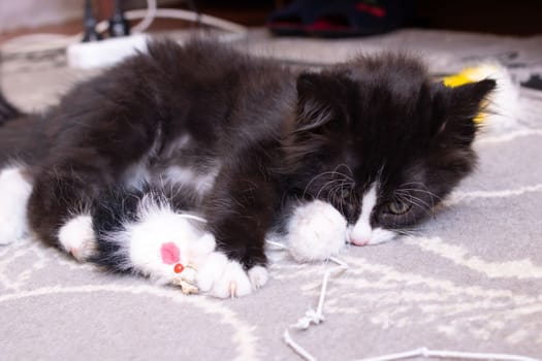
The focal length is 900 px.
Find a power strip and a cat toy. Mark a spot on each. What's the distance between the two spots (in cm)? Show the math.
Power strip: at (104, 52), depth: about 83.0 cm
Cat toy: at (498, 99), depth: about 59.4 cm
Offset across the image: about 31.1 cm
Depth offset = 83.0 - 59.4 = 23.6 cm
Straight-line distance = sqrt(offset across the image^2 + depth offset^2) = sqrt(31.1^2 + 23.6^2) = 39.0 cm
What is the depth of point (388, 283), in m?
0.420
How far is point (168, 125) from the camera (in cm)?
52.2
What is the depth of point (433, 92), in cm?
45.4
